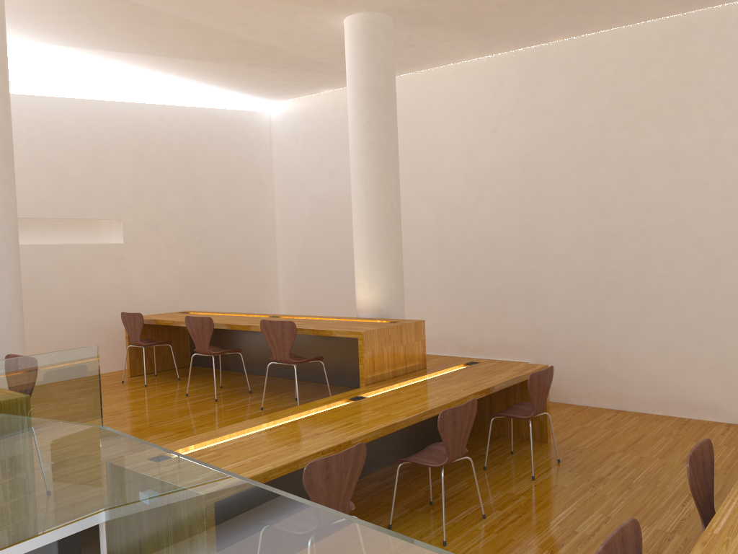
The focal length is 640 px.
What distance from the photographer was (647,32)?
554 cm

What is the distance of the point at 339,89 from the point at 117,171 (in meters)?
2.78

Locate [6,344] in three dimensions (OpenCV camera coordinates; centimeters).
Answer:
(-244, 45, 431)

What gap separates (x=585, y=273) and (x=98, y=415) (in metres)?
4.53

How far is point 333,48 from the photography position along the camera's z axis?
6286mm

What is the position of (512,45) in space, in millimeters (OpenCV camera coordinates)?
(1387, -2240, 6197)

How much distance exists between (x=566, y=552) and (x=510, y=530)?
349mm

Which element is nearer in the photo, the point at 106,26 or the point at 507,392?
the point at 507,392

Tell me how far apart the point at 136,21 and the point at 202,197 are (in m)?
2.61

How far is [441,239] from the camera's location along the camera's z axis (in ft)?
23.0

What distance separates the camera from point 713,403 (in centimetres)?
537

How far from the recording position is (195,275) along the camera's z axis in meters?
7.72

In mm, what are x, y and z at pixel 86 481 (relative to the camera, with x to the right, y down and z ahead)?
(-1288, 933, 2919)

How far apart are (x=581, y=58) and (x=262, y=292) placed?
4.82 metres

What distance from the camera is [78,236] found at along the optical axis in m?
6.84

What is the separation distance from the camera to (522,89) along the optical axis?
249 inches

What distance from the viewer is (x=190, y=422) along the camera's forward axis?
4572 mm

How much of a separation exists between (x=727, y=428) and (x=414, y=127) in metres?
4.26

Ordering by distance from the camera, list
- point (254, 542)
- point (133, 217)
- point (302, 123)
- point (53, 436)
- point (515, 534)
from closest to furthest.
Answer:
point (254, 542) < point (53, 436) < point (515, 534) < point (133, 217) < point (302, 123)

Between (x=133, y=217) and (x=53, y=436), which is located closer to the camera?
(x=53, y=436)

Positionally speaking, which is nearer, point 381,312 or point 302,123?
point 381,312

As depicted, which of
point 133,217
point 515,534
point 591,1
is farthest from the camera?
point 133,217

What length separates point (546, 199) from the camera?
621cm
